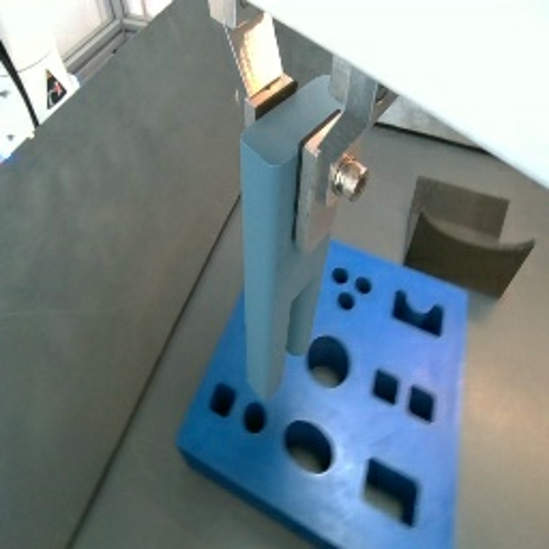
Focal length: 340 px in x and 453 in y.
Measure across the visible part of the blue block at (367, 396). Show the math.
Actual size ≈ 23.9 cm
Edges: (200, 387), (460, 402)
Size in the image = √((460 - 200)² + (402 - 387)²) = 260 px
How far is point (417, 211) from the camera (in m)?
0.48
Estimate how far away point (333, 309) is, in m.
0.36
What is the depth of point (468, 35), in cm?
6.2
